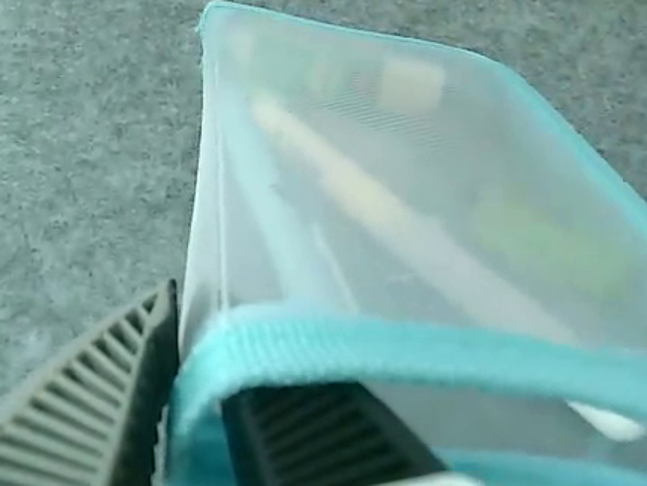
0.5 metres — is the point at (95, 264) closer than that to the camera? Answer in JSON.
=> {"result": true}
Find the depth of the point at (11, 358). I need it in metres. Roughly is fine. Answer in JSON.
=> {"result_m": 0.21}
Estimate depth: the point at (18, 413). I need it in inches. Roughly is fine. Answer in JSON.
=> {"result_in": 4}
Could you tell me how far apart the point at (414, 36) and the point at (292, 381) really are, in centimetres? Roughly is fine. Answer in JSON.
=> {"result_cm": 23}
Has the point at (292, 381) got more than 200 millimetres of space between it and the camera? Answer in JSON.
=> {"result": false}
